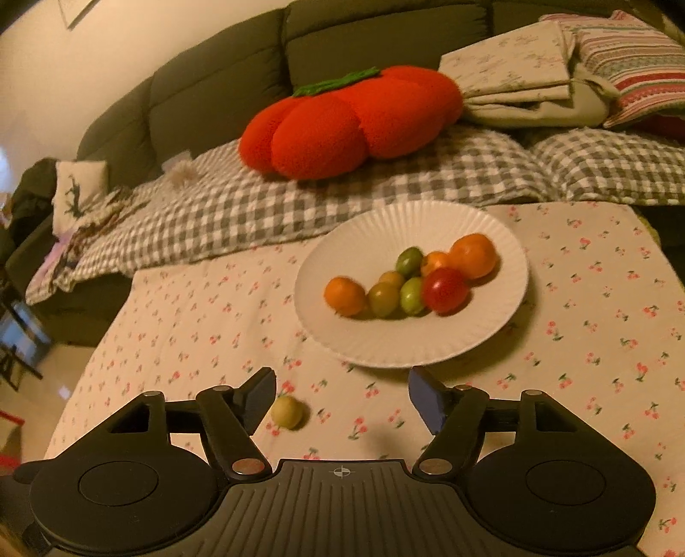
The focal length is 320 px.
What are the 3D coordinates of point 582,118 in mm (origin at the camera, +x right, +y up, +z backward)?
(375, 279, -339)

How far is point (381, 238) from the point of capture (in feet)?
1.10

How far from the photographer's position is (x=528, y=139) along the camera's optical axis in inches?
17.71

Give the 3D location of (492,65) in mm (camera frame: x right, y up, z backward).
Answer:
(271, 420, -422)

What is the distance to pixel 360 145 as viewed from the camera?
1.165ft

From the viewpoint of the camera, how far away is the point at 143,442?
5.7 centimetres

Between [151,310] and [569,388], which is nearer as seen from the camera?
[569,388]

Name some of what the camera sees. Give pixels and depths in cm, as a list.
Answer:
- dark sofa (214, 85): 77.4 cm
- white fluted plate (351, 342): 24.3 cm

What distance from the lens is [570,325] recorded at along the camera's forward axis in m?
0.22

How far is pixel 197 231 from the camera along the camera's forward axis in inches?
18.16

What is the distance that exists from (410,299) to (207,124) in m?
0.92

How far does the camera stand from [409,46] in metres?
0.60

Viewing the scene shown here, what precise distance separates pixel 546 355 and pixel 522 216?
0.17 m

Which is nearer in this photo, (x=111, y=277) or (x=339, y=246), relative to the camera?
(x=339, y=246)

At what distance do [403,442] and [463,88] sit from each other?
1.841 feet

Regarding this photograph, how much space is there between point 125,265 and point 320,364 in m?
0.49

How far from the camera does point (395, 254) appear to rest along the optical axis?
327 mm

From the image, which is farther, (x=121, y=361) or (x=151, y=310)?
(x=151, y=310)
